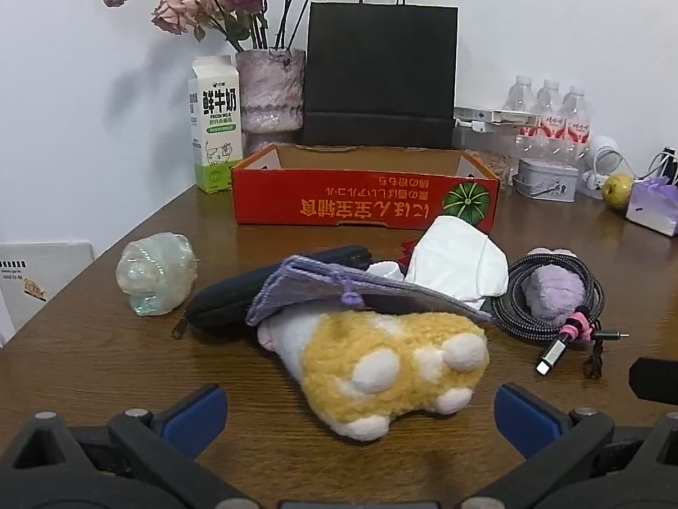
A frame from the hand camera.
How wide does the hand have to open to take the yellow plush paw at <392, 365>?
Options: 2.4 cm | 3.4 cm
2.4 cm
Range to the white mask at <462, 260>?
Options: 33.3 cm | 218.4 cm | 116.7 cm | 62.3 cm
33.3 cm
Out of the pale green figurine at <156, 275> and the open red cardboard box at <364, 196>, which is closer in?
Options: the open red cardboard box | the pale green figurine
the pale green figurine
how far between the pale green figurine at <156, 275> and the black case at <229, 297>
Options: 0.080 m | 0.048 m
0.080 m
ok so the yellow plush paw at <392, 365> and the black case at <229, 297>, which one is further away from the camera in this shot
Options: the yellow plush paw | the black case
the black case
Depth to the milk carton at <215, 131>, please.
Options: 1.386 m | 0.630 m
0.630 m
